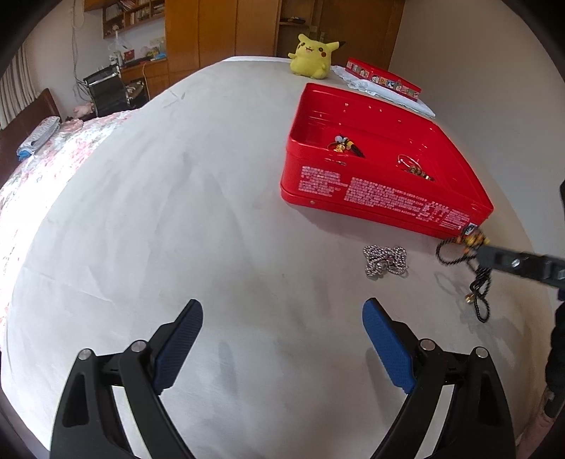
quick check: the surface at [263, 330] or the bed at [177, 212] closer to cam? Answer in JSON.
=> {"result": "surface at [263, 330]"}
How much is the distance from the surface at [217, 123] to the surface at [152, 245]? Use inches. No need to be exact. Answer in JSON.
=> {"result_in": 9}
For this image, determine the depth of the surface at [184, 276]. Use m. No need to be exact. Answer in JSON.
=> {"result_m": 0.15}
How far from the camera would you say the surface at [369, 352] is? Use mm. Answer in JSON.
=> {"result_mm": 135}
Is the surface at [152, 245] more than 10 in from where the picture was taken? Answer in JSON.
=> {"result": false}
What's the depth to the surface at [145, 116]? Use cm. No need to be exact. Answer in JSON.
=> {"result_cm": 32}
